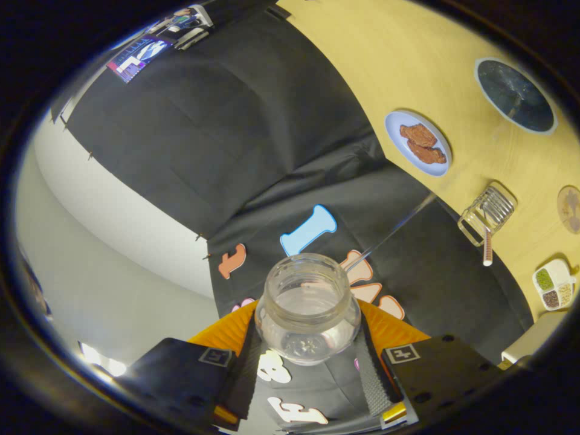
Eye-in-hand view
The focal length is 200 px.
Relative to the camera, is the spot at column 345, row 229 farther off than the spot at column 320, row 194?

nope

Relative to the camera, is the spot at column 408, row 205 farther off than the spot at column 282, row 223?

nope

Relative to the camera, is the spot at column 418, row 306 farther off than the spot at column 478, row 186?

yep

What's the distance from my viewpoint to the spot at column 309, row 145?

approximately 44.6 inches

